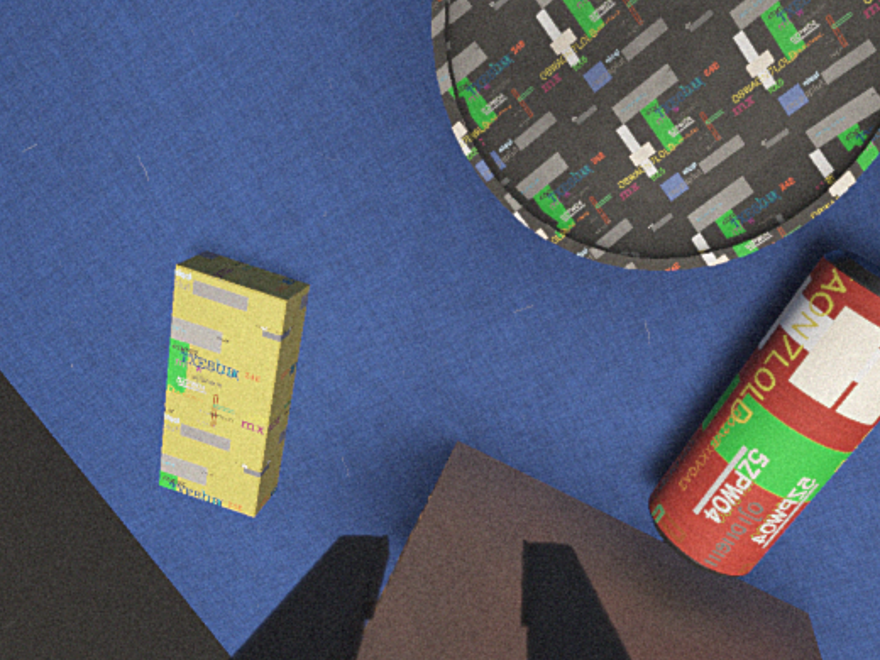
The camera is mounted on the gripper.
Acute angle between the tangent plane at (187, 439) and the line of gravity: 90 deg
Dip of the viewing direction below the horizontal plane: 66 deg
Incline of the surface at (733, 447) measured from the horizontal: 44 deg
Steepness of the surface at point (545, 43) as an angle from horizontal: 0 deg
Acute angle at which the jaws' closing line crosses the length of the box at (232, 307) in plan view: 76 deg
